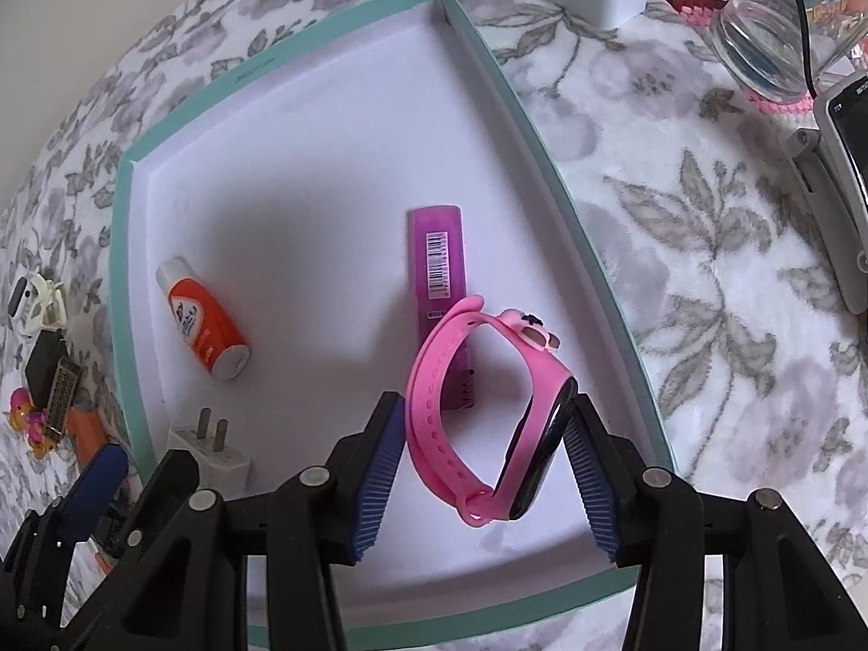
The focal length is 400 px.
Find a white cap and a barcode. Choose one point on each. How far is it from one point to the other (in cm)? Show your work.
White cap: at (174, 269), depth ~ 15.9 cm
Barcode: at (438, 275), depth ~ 14.9 cm
Difference across the image ~ 14.2 cm
Depth difference = 15.9 - 14.9 = 1.0 cm
Distance = sqrt(difference across the image**2 + depth difference**2) = sqrt(14.2**2 + 1.0**2) = 14.2 cm
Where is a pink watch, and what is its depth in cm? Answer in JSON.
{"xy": [481, 504], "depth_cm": 10.3}
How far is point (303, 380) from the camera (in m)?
0.16
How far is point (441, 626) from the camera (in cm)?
11.5
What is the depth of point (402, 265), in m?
0.16
